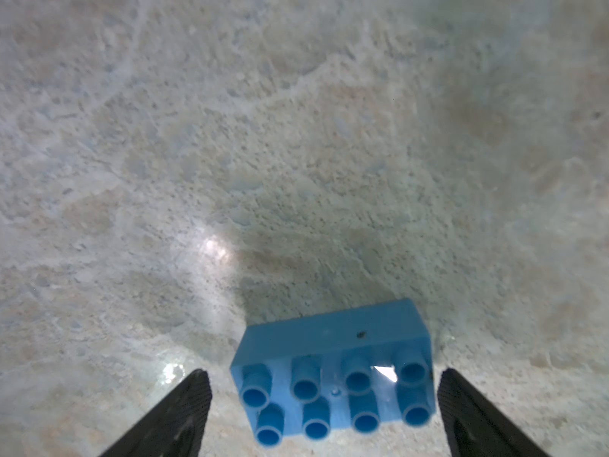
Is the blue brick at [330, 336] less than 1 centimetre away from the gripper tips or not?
no
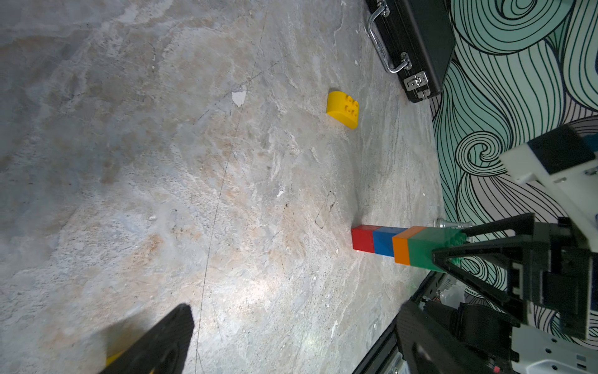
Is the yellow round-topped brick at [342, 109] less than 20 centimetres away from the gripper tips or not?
no
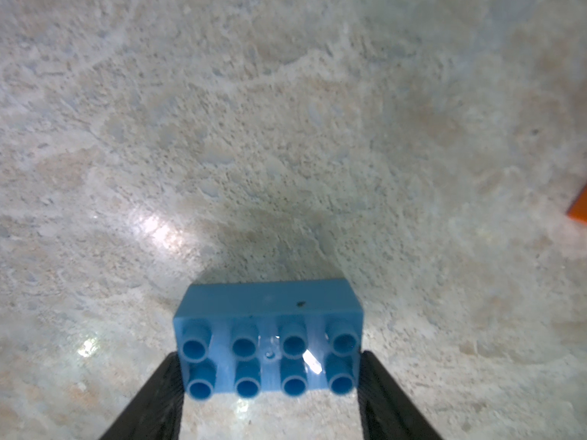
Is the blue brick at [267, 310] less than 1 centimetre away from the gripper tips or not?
no
